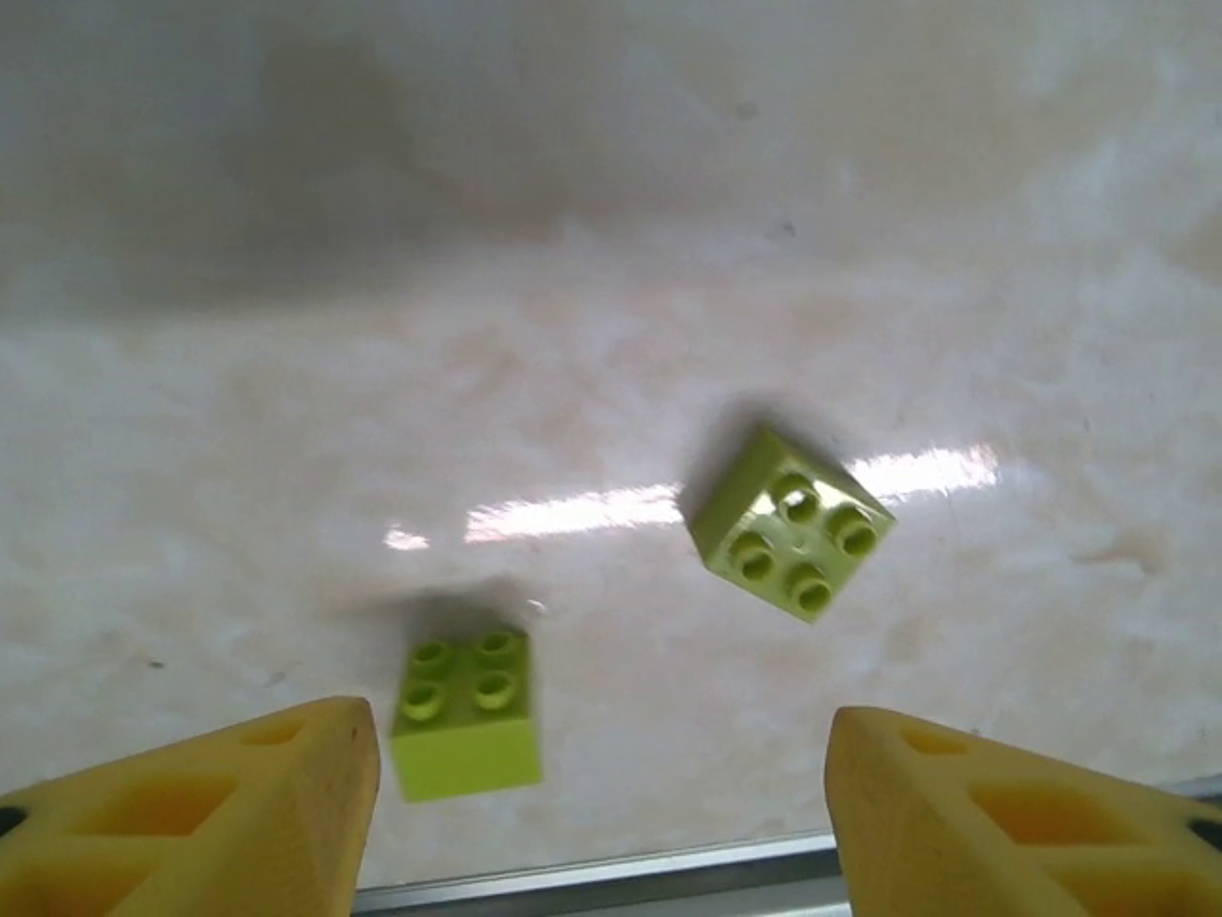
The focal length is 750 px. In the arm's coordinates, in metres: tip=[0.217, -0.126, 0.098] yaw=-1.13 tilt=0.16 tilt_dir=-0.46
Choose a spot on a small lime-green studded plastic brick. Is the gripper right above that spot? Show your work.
Small lime-green studded plastic brick: at (464, 736)
Where the gripper would land: (558, 480)
Error right in the image: about -0.024 m
Error up in the image: about -0.048 m
Image right, in the arm's axes = (cos(yaw), sin(yaw)) = (cos(-1.13), sin(-1.13)) = (0.427, -0.904)
Image up, in the arm's axes = (-sin(yaw), cos(yaw)) = (0.904, 0.427)
Move = error right * image right + error up * image up = -0.024 * (0.427, -0.904) + (-0.048) * (0.904, 0.427) = (-0.054, 0.001) m
Goal = tip + move = (0.217, -0.126) + (-0.054, 0.001) = (0.163, -0.125) m
Length of the move = sqrt((-0.054)^2 + 0.001^2) = 0.054 m
Lined up (within 0.02 m)? 0.054 >= 0.02, so no
